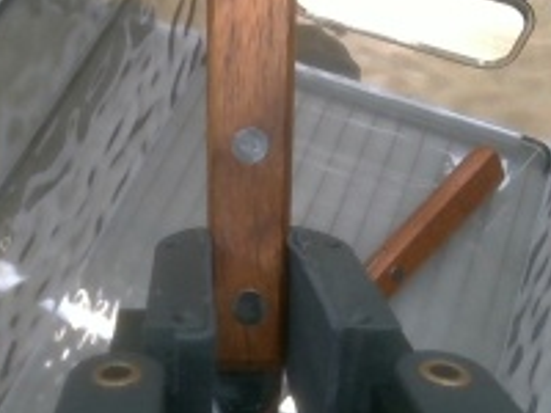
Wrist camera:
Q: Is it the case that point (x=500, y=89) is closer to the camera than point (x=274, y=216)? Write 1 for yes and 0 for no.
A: 0
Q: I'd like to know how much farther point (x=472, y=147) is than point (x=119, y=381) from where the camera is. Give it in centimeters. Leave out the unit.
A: 18.5
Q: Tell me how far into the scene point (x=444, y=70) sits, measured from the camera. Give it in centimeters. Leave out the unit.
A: 23.9
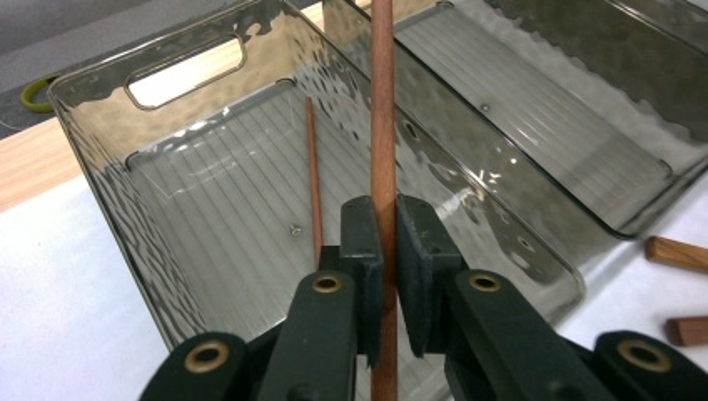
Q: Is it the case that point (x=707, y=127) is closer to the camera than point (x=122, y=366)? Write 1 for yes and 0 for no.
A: 0
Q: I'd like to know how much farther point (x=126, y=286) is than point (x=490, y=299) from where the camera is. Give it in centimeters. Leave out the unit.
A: 16.5
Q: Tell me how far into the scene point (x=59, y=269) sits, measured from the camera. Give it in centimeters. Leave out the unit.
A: 23.0
